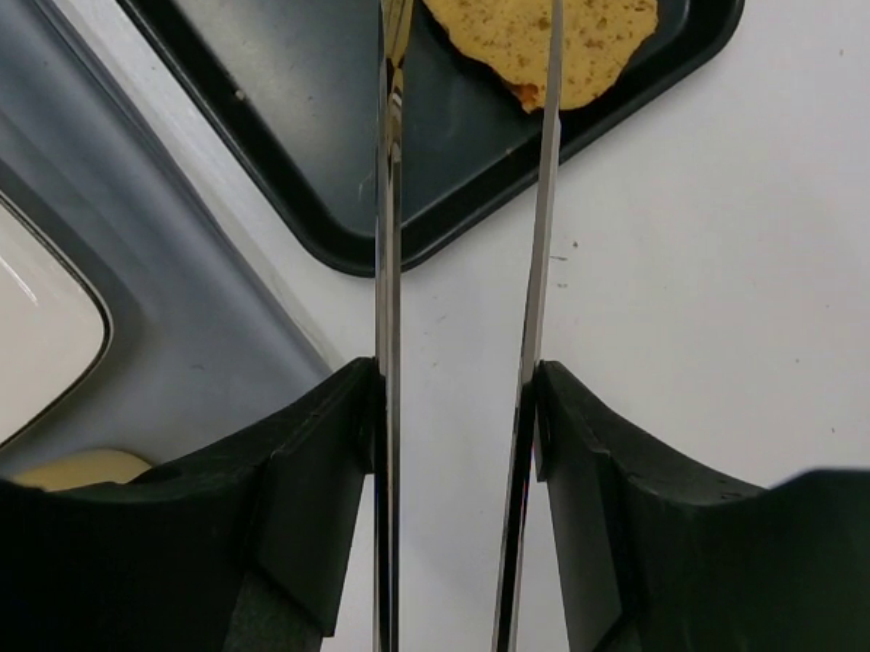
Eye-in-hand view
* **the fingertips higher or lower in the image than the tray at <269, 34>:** lower
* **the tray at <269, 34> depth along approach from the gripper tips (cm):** 16.1
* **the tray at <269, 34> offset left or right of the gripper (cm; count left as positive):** 8.5
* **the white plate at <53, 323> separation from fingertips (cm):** 17.6
